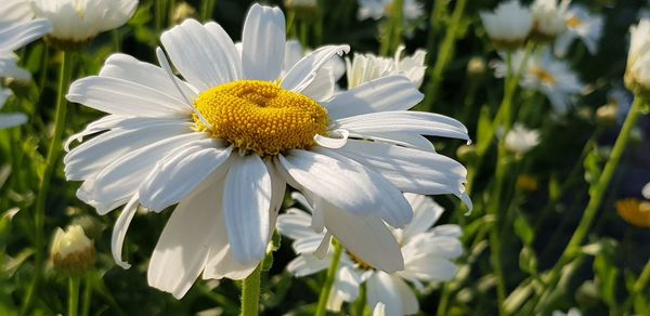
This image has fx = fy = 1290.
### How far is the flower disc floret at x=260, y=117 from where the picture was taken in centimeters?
around 27.8 cm

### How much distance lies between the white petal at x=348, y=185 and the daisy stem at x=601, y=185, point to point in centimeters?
around 16.4 cm

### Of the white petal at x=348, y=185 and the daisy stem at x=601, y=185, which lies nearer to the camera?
the white petal

